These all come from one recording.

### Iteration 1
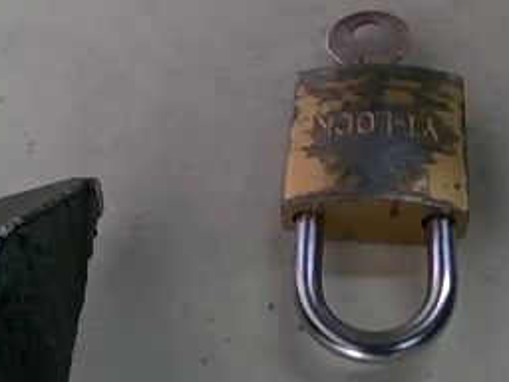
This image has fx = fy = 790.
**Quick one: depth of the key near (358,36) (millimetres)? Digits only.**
124


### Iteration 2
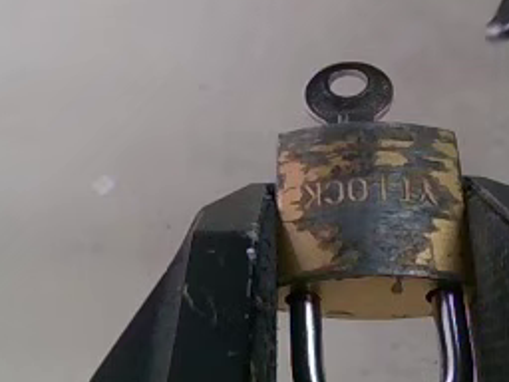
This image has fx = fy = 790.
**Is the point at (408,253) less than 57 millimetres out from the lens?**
no

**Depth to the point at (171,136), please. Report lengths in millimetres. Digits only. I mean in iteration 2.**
208

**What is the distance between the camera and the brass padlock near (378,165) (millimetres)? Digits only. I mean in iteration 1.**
98

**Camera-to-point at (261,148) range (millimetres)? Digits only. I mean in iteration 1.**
116

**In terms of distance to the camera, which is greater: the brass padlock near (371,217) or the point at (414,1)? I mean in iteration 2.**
point at (414,1)

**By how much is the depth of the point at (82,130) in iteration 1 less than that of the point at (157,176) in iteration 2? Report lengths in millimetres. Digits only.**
79

